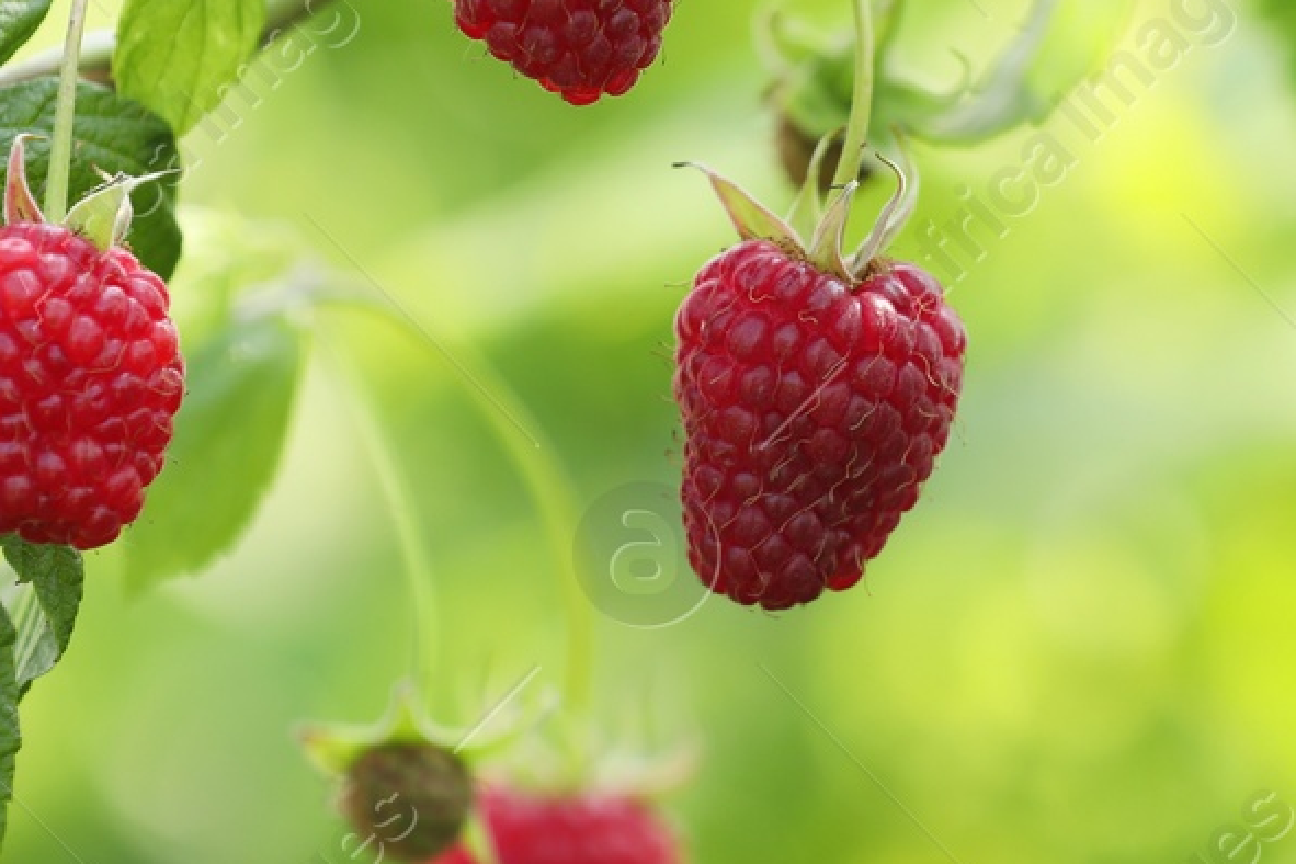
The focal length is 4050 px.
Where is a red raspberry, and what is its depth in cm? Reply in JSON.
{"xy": [805, 415], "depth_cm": 24.6}
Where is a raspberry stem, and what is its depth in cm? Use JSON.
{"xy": [77, 40], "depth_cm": 23.3}
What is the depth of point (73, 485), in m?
0.224
